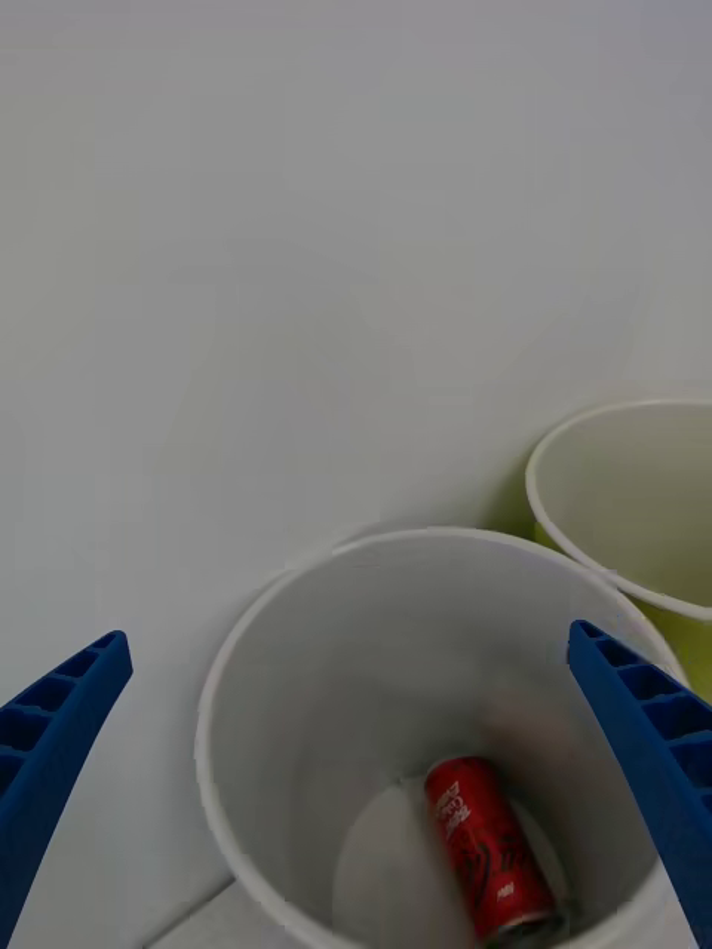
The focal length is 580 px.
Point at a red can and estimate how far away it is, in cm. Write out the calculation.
Position in the image: (485, 848)
Opposite edges: (451, 868), (525, 835)
Size in the image = √((525 − 451)² + (868 − 835)²) = 81 px
Actual size ≈ 4.9 cm
Depth = focal length × actual size / size in the image = 580 × 4.9 / 81 = 35.1 cm
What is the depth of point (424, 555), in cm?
33.3
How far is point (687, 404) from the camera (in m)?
0.410
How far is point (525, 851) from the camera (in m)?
0.340
